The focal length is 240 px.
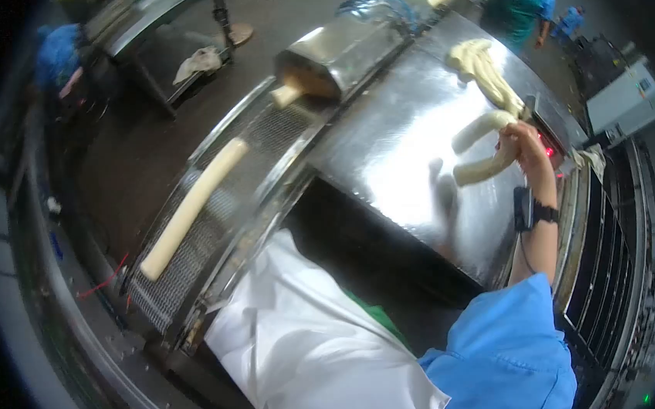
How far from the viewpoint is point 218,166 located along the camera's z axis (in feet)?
1.574

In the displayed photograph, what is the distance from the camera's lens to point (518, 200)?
0.280m

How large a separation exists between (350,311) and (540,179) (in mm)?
448

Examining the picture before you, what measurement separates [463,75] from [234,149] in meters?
0.723

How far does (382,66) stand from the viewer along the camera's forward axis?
0.597m

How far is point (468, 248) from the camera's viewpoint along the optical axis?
0.482 meters

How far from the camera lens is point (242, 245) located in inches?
25.14

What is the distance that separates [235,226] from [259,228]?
0.161 metres

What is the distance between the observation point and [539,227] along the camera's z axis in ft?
0.835

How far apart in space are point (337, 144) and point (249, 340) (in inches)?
20.93

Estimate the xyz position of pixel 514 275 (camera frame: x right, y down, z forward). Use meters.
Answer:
(0.308, 0.117, 0.290)

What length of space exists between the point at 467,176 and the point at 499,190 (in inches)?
8.18

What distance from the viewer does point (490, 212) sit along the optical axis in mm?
511

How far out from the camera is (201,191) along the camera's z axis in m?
0.461

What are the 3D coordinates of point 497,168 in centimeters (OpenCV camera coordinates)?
(33.0, -7.3, 37.5)

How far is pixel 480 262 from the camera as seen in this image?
477mm

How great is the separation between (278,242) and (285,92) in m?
0.401

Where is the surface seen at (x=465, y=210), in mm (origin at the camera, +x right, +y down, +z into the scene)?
(332, 14, 504)
